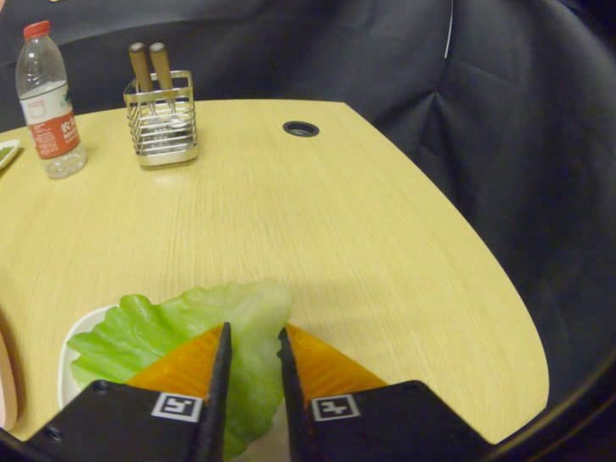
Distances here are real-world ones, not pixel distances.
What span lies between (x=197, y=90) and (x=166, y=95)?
1.328 ft

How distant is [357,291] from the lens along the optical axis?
21.0cm

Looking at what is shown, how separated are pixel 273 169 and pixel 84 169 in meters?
0.257

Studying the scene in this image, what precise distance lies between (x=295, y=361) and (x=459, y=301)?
0.595ft

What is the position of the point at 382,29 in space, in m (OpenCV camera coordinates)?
(0.228, -0.585, 0.497)

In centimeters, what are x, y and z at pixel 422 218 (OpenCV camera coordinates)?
(13.6, -1.4, 30.0)

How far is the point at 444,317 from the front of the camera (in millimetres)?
201

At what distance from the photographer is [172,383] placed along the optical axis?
0.255ft

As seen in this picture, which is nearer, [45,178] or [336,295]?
[336,295]

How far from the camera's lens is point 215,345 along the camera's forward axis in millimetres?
118

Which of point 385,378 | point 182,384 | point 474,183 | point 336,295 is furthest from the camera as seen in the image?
point 474,183

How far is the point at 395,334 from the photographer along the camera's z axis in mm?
185

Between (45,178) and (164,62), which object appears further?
(45,178)

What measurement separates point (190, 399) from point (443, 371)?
0.183m

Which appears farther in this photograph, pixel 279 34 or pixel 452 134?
pixel 452 134

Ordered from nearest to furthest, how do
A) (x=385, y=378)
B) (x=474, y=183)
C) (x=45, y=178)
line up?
(x=385, y=378) < (x=45, y=178) < (x=474, y=183)

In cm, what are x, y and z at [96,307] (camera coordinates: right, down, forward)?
(-15.0, 7.0, 14.7)

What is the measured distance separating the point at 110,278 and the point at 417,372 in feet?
0.808

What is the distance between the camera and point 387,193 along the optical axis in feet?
1.060

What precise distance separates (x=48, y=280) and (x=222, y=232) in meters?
0.170

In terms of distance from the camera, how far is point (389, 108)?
0.698 meters

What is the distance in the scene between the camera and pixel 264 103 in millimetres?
501

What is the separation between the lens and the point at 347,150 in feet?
1.289
